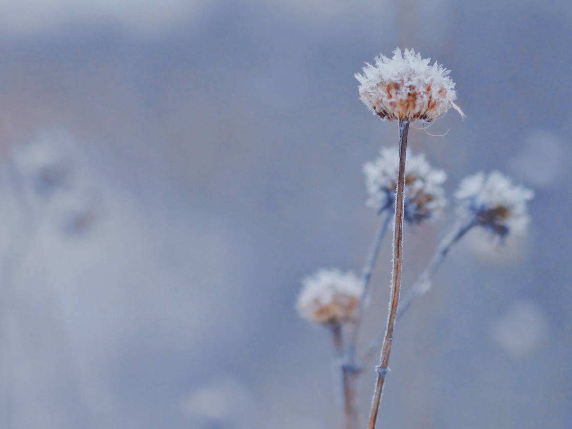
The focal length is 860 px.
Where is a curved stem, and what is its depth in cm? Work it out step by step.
Position in the image: (428, 272)
Opposite edges: (364, 358), (473, 216)
Span in pixels = sqrt((473 - 364)^2 + (358 - 216)^2) = 179 px
True span: about 2.9 cm
Distance = focal length * true span / span in pixels = 860 * 2.9 / 179 = 13.9 cm
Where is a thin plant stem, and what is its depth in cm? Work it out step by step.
Position in the image: (366, 283)
Opposite edges: (349, 367), (384, 210)
Span in pixels = sqrt((384 - 349)^2 + (367 - 210)^2) = 161 px
True span: about 2.6 cm
Distance = focal length * true span / span in pixels = 860 * 2.6 / 161 = 13.9 cm
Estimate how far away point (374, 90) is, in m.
0.116
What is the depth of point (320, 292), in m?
0.155
